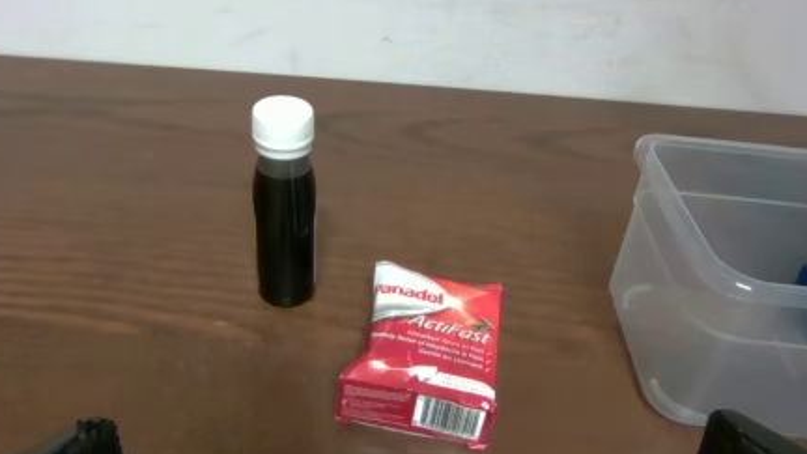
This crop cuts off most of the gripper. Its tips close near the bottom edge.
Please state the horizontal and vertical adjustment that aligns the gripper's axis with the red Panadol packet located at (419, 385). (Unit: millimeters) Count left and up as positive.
[-10, -106]
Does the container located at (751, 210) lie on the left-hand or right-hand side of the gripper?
right
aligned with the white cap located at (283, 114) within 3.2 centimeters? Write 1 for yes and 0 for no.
0
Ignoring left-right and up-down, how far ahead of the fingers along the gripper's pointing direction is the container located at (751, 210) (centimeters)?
23.8
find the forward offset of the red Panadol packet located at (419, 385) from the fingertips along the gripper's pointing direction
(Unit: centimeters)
13.9
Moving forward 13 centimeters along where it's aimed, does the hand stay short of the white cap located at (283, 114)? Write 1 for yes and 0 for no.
1
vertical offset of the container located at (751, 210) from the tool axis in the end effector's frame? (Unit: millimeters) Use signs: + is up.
-66
